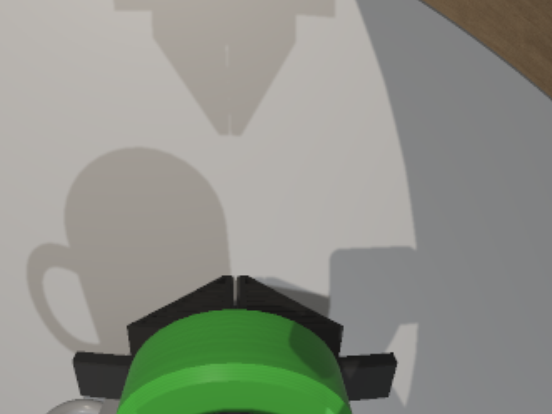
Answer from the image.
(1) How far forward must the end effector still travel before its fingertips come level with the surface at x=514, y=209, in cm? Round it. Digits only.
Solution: 5
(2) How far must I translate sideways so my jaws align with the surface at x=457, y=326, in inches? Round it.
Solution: right by 5
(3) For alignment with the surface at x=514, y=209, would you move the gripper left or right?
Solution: right
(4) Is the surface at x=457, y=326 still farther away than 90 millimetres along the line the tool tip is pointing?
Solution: no
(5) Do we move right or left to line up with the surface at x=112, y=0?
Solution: left
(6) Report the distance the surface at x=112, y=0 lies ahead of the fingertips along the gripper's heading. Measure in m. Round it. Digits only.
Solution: 0.06
